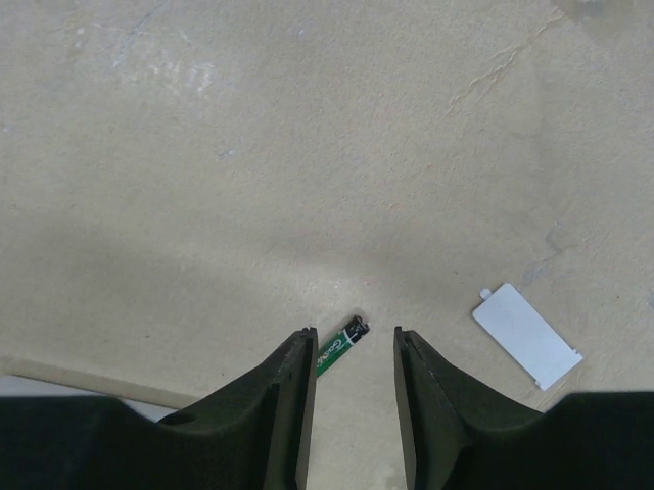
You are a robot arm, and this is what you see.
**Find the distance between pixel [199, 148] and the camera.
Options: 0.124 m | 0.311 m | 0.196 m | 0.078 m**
0.196 m

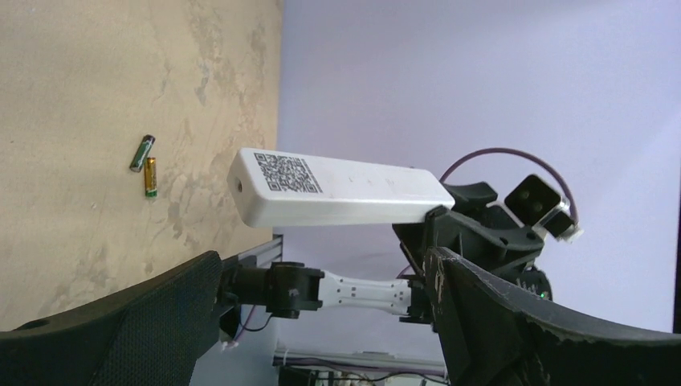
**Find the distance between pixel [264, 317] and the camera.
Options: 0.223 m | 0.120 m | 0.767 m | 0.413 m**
0.767 m

